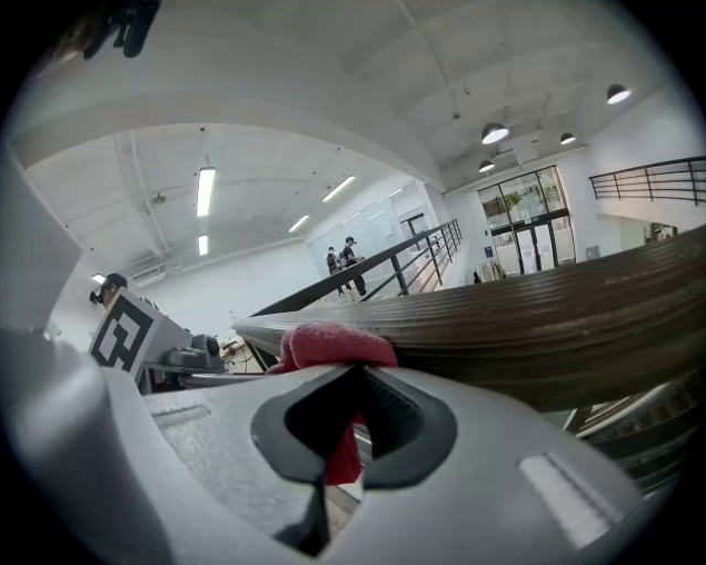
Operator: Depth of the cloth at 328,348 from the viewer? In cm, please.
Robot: 12
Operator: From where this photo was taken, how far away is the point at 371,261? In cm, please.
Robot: 121
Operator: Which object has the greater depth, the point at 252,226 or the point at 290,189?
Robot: point at 252,226
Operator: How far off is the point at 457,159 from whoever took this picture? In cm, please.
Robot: 468
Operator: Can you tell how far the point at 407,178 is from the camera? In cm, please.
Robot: 397
